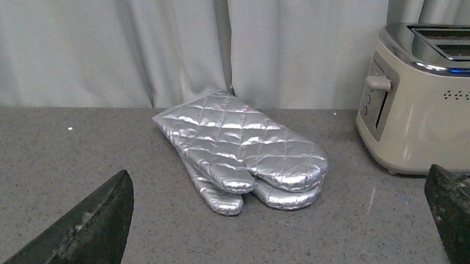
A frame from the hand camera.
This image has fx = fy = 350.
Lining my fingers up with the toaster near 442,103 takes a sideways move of 24.2 centimeters to the right.
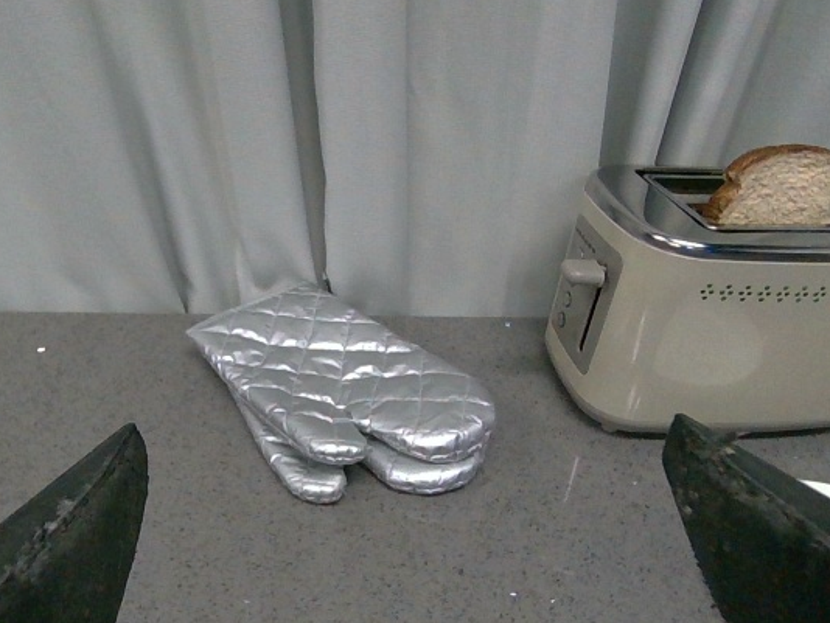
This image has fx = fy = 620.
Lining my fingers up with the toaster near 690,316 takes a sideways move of 24.3 centimeters to the right.
